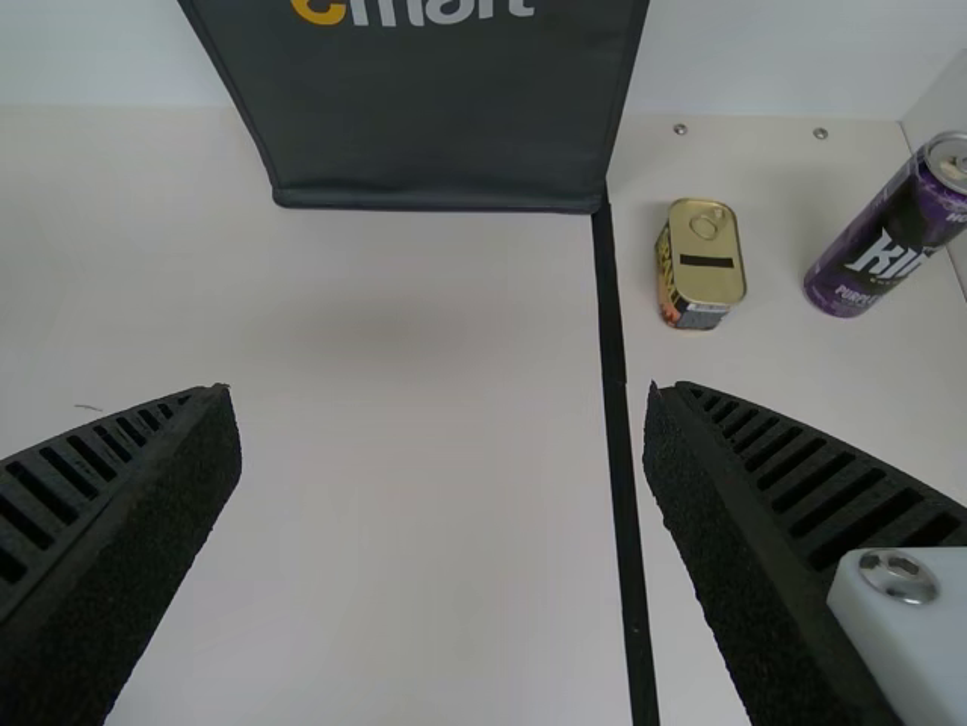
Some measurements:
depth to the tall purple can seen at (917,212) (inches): 15.3
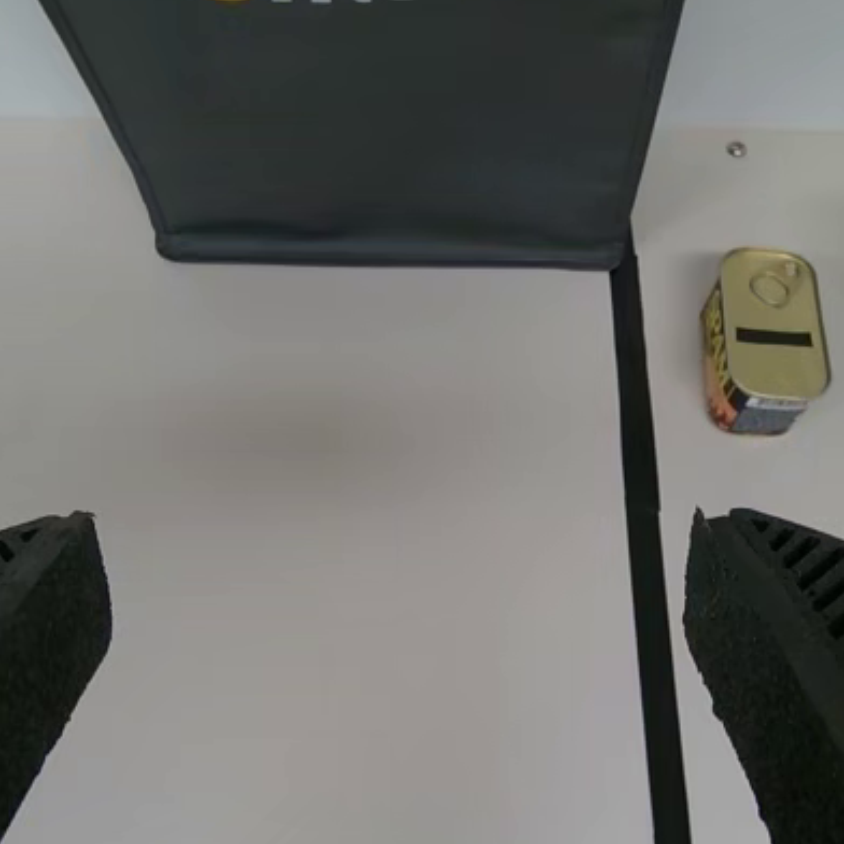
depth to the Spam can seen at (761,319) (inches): 18.7
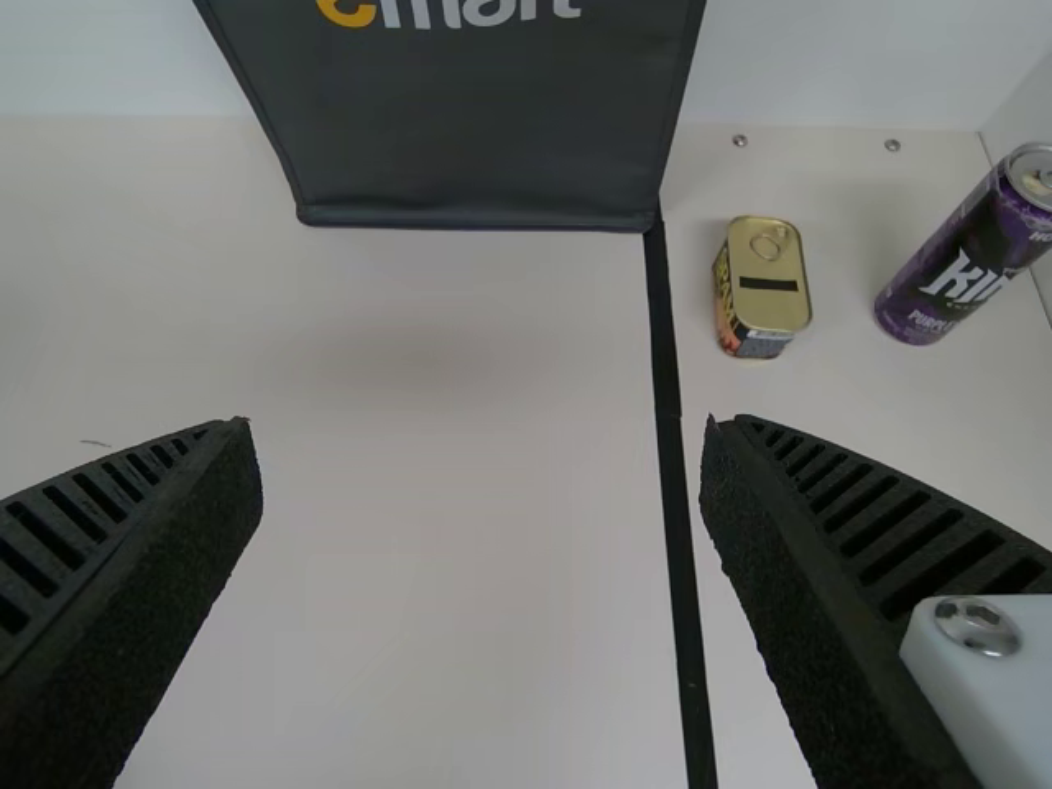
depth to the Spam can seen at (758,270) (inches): 18.7
